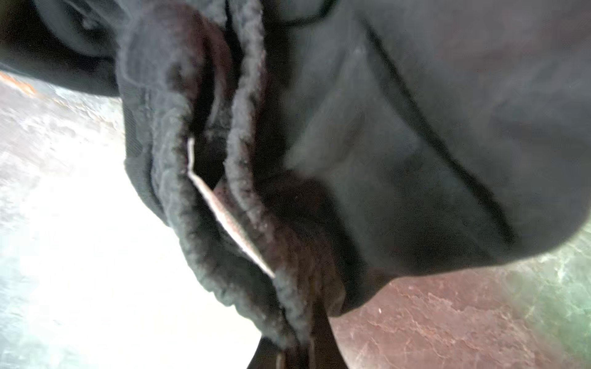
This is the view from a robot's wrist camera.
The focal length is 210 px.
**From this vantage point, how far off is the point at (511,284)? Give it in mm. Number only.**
161

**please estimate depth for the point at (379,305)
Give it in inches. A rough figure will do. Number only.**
6

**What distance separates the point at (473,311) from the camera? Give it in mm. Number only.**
155

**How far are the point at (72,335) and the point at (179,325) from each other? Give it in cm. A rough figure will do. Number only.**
6

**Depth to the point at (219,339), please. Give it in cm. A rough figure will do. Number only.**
13

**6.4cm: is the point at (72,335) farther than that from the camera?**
yes

